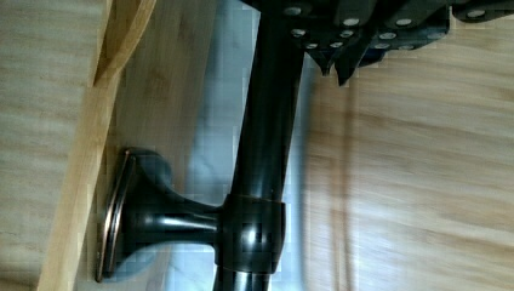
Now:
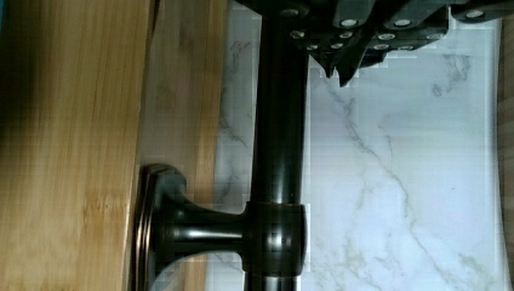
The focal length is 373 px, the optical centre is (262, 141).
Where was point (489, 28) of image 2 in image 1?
hidden
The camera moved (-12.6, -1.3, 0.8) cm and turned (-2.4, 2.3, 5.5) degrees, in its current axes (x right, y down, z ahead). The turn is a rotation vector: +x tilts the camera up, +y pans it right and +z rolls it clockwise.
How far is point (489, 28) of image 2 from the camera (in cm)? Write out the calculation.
Same point in image 1: hidden, so can't triangulate
Estimated depth ≈ 23.8 cm
